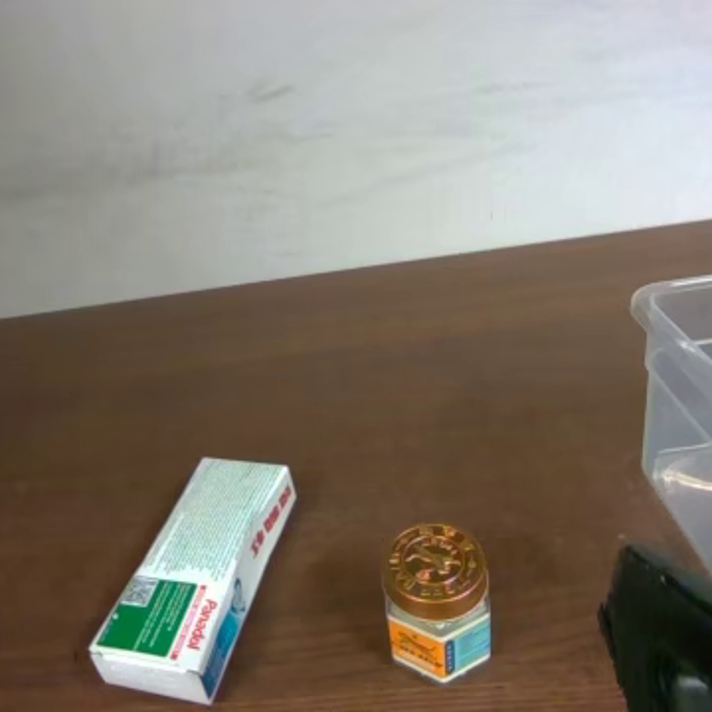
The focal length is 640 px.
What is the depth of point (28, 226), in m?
0.610
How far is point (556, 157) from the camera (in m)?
0.570
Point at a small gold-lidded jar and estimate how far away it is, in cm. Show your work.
Pixel: (434, 566)
Endpoints: (386, 605), (486, 600)
Size in the image = √((486 - 386)² + (605 - 600)²) = 100 px
True size ≈ 3.7 cm
Distance = focal length × true size / size in the image = 640 × 3.7 / 100 = 23.7 cm
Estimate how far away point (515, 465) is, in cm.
35.1
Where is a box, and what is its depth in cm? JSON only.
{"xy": [163, 645], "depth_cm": 25.1}
